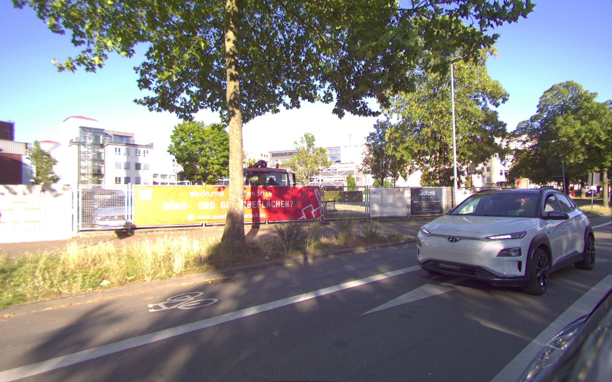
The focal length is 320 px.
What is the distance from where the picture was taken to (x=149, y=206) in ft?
37.8

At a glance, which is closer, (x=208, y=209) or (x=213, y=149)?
(x=208, y=209)

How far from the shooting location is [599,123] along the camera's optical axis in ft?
76.0

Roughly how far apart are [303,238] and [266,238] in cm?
114

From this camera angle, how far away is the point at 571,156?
27.2 m

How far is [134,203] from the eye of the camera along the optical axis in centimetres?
1134

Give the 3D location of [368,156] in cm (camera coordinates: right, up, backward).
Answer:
(679, 303, -3207)

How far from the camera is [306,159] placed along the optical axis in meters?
35.7

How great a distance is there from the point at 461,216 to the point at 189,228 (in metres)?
9.58

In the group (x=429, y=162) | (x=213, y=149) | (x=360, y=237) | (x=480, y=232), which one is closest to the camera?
(x=480, y=232)

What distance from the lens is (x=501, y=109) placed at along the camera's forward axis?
2019 cm

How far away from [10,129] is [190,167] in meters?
36.7

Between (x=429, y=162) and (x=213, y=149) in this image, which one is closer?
(x=429, y=162)

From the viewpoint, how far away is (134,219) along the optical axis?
37.4 feet

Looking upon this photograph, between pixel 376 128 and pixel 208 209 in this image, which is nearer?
pixel 208 209

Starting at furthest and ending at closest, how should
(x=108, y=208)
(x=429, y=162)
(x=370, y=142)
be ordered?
(x=370, y=142)
(x=429, y=162)
(x=108, y=208)

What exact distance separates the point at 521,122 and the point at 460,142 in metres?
31.8

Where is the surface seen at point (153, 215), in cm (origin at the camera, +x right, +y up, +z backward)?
(-544, -98, -1160)

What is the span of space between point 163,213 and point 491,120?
19405 mm

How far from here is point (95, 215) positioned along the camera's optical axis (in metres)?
11.8

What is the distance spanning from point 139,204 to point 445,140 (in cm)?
1808

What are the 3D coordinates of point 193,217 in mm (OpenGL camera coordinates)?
(-4130, -1101, -12118)

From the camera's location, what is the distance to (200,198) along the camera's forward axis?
12.2m
